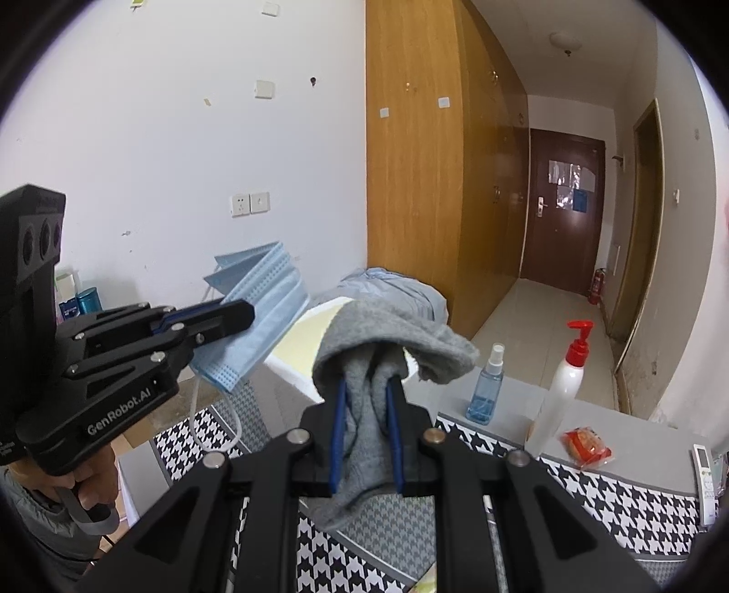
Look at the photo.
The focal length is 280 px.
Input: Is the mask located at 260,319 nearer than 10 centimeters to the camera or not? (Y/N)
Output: N
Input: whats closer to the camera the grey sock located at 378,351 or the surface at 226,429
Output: the grey sock located at 378,351
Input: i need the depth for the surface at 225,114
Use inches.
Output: 31.1 inches
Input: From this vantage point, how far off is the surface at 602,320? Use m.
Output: 2.198 meters
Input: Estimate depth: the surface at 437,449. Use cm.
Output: 7.1 centimeters
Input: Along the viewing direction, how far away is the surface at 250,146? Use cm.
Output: 93.3 centimeters
